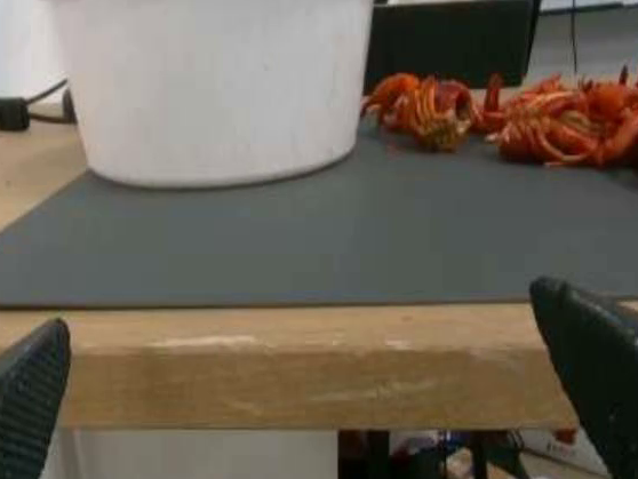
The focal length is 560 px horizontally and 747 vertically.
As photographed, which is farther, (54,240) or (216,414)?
(54,240)

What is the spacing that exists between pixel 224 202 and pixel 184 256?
2.75 inches

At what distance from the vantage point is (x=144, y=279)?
207 millimetres

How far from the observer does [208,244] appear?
0.781 ft

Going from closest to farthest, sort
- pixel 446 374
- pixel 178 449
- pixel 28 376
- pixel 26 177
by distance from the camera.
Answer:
pixel 28 376 → pixel 446 374 → pixel 26 177 → pixel 178 449

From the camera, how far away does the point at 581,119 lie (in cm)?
33.3

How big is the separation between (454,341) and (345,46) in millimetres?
193

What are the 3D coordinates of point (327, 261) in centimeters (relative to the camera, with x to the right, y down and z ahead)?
(0.3, 0.6, 21.8)

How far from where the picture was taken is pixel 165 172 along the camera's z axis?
0.309 meters

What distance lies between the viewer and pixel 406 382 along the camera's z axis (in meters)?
0.166

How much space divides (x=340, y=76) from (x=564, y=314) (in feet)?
0.776

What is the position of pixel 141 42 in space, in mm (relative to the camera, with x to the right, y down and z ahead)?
(-94, -78, 284)

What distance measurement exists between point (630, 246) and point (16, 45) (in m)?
0.784

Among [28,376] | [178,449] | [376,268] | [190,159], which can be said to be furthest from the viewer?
[178,449]

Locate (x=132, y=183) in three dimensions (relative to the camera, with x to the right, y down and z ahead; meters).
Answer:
(-0.112, -0.025, 0.320)

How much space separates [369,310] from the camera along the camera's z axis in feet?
0.606

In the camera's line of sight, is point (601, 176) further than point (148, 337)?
Yes

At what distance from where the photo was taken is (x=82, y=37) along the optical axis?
29.8 cm

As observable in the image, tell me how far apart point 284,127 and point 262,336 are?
0.159m

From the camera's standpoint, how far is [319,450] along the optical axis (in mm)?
955

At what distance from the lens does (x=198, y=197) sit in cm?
30.2

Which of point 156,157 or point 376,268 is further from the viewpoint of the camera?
point 156,157

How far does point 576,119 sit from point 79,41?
0.284 m
